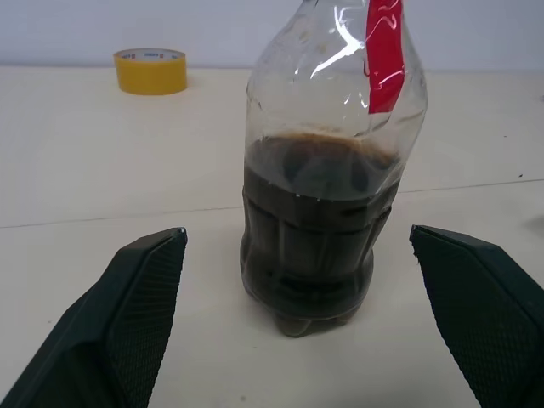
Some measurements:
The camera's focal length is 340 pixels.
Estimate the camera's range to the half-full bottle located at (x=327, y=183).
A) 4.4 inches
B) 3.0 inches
A
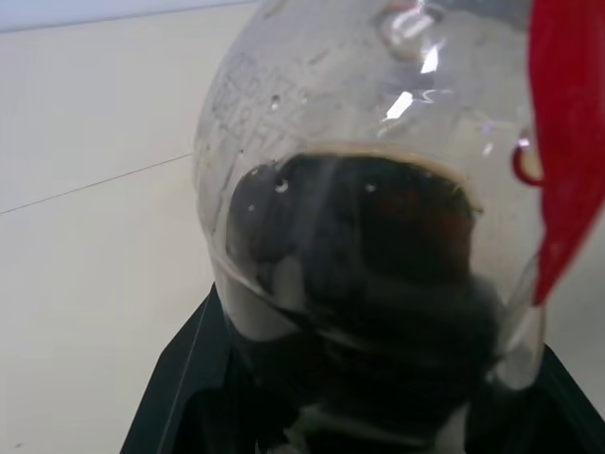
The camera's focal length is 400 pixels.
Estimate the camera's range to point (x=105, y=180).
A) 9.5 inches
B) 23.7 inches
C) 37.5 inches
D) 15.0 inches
A
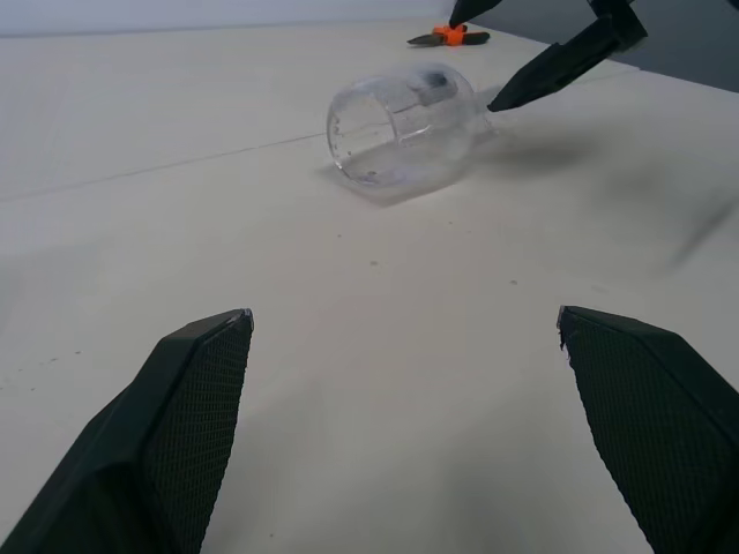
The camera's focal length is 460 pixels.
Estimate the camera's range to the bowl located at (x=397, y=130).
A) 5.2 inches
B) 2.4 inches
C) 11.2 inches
C
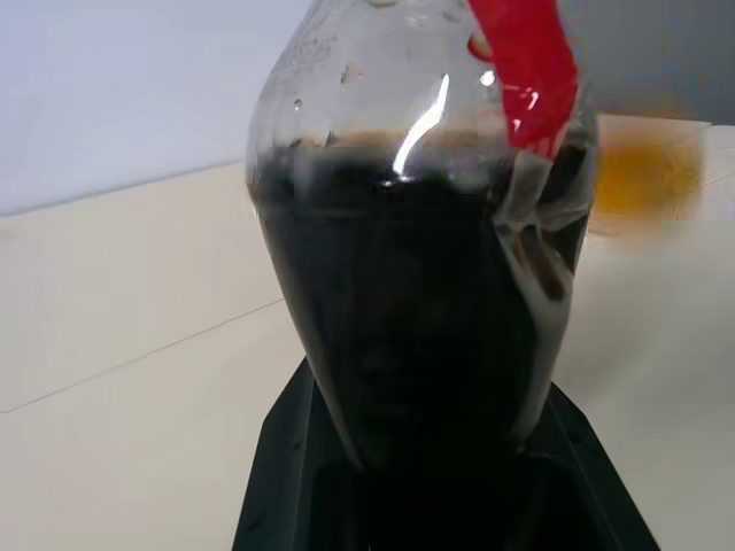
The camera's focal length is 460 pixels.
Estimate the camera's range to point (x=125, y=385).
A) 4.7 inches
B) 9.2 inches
B
